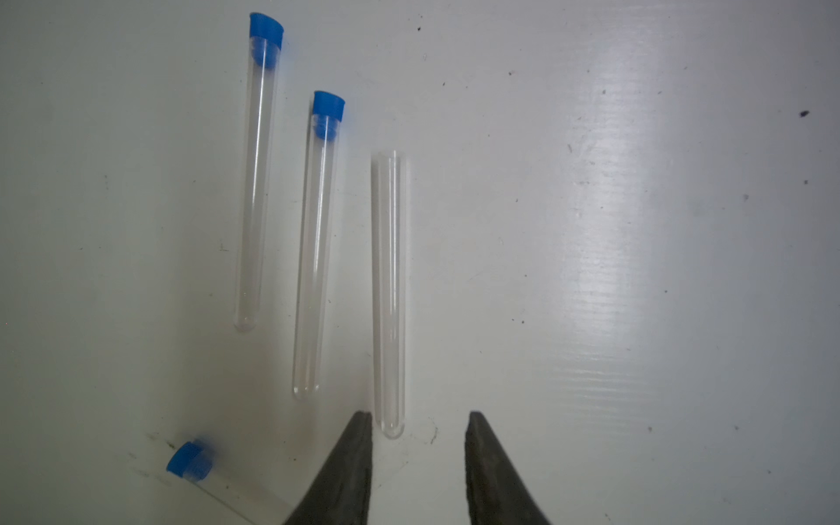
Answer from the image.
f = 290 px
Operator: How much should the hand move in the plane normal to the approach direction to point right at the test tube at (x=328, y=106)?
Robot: 4.9 cm left; 8.7 cm up.
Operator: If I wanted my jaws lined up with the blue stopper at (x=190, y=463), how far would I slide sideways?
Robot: 13.9 cm left.
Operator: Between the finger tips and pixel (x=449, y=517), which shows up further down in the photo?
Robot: Pixel (x=449, y=517).
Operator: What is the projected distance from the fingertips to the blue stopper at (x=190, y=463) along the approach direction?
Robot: 4.5 cm.
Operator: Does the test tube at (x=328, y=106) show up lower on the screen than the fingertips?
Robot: No.
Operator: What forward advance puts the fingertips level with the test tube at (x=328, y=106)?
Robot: 11.4 cm.
